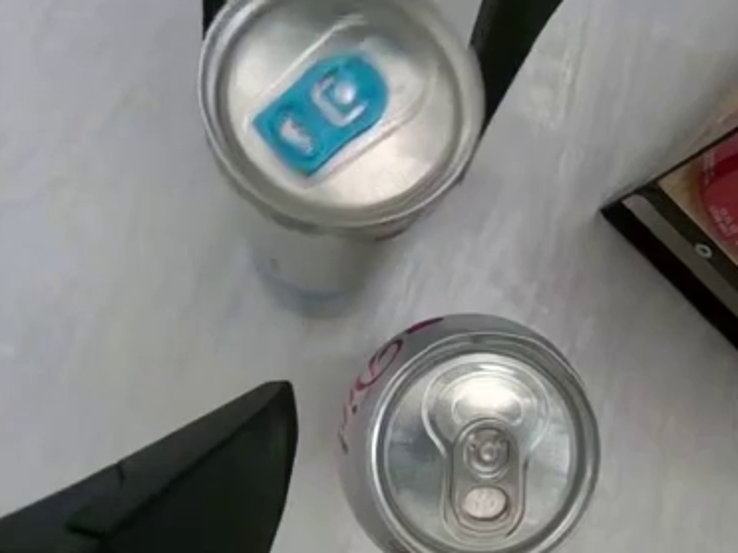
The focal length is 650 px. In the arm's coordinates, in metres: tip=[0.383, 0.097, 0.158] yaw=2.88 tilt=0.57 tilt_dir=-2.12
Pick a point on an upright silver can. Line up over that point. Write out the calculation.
Upright silver can: at (470, 442)
Going straight down, the gripper lands at: (474, 424)
Error right in the image ≈ 0.000 m
Error up in the image ≈ -0.004 m
Image right, in the arm's axes = (cos(yaw), sin(yaw)) = (cos(2.88), sin(2.88)) = (-0.966, 0.259)
Image up, in the arm's axes = (-sin(yaw), cos(yaw)) = (-0.259, -0.966)
Move = error right · image right + error up · image up = 0.000 · (-0.966, 0.259) + (-0.004) · (-0.259, -0.966) = (0.001, 0.004) m
New position = tip + move = (0.383, 0.097) + (0.001, 0.004) = (0.384, 0.101) m
Distance to move = √(0.001² + 0.004²) = 0.004 m
Lined up before the move (within 0.02 m)? 0.004 < 0.02, so yes
